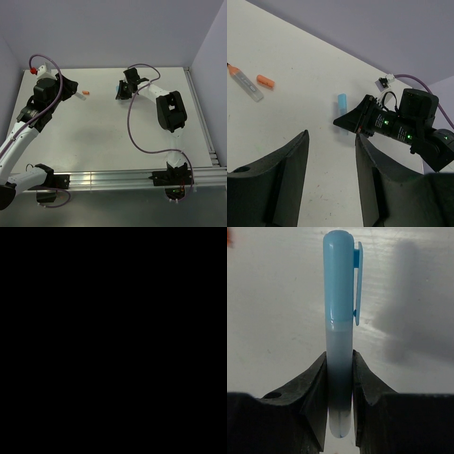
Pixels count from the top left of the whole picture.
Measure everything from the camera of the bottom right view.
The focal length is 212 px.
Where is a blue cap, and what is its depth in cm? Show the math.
Position in the image: (339, 272)
Edges: (342, 230), (342, 321)
Size in the image = 321 - 230 = 91 px
Real size ≈ 3.9 cm
Distance = focal length * real size / size in the image = 212 * 3.9 / 91 = 9.1 cm
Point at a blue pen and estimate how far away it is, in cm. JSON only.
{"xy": [339, 340], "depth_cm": 10.3}
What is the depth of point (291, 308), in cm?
21.2
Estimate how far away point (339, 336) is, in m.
0.103
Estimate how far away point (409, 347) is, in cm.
16.5
